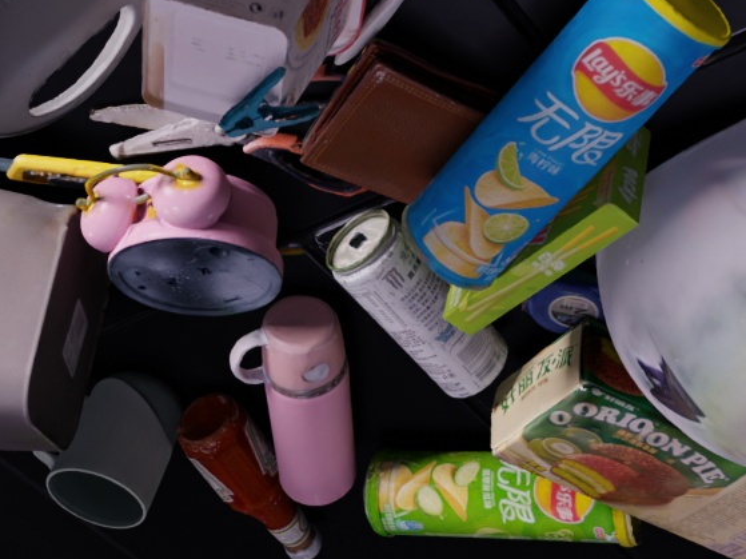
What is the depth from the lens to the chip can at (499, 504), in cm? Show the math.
Edge pixels: (364, 506), (631, 518)
Actual size across the line of sight: about 21.4 cm
Size in pixels = sqrt((631 - 364)^2 + (518 - 506)^2) = 267 px
Focal length: about 1220 px
Distance from the camera = focal length * actual size / size in pixels = 1220 * 21.4 / 267 = 97.8 cm
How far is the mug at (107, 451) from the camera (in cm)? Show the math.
Edge pixels: (143, 374), (81, 520)
Actual size across the line of sight: about 13.2 cm
Size in pixels = sqrt((143 - 81)^2 + (520 - 374)^2) = 159 px
Distance from the camera = focal length * actual size / size in pixels = 1220 * 13.2 / 159 = 101.3 cm
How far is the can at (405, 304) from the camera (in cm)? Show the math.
Edge pixels: (340, 226), (492, 384)
Actual size across the line of sight: about 15.3 cm
Size in pixels = sqrt((492 - 340)^2 + (384 - 226)^2) = 219 px
Distance from the camera = focal length * actual size / size in pixels = 1220 * 15.3 / 219 = 85.2 cm
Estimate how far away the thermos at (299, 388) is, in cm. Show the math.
Edge pixels: (268, 310), (348, 493)
Actual size across the line of sight: about 15.5 cm
Size in pixels = sqrt((348 - 268)^2 + (493 - 310)^2) = 200 px
Distance from the camera = focal length * actual size / size in pixels = 1220 * 15.5 / 200 = 94.5 cm
